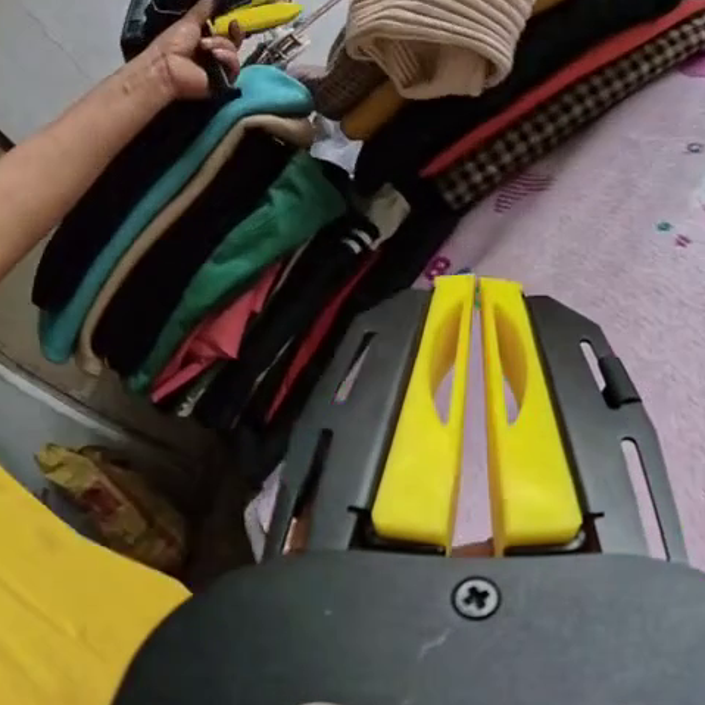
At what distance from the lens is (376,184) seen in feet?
2.014

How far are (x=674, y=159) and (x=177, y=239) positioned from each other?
695 millimetres

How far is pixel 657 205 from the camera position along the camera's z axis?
389mm

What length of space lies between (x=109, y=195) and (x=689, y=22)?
944 mm

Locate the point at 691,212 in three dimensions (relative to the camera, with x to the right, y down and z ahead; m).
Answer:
(0.393, -0.155, 0.352)

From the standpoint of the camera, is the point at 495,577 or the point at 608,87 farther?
the point at 608,87

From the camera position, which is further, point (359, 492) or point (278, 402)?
point (278, 402)

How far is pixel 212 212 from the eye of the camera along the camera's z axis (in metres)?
0.549

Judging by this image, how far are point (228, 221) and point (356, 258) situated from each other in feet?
0.690

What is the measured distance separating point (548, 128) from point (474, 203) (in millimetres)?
177

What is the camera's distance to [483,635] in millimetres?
45

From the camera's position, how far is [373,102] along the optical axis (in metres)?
0.537

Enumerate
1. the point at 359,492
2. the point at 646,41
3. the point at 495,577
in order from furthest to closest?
1. the point at 646,41
2. the point at 359,492
3. the point at 495,577

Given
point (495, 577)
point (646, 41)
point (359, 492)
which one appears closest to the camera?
point (495, 577)

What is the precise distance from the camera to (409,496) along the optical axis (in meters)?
0.069

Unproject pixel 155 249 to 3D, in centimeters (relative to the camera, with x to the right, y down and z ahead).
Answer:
(-27.3, -12.6, 53.1)

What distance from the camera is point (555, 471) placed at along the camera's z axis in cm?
6.6

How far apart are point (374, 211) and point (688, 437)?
22.50 inches

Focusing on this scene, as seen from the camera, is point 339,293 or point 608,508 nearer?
point 608,508

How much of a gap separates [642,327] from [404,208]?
45.4cm

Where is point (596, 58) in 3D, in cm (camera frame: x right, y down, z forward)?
(35.9, -45.3, 44.7)

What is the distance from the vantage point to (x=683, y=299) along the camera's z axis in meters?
0.328

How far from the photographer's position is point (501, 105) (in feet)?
1.687
